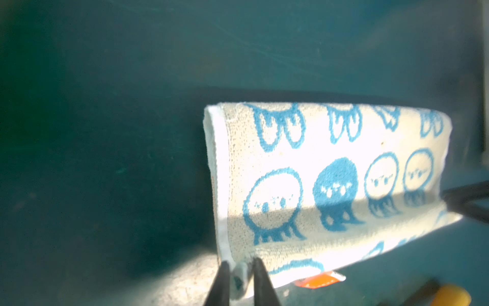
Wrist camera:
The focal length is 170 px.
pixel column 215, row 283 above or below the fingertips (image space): Below.
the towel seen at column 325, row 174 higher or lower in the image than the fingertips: Higher.
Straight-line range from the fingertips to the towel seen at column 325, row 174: 85 millimetres.
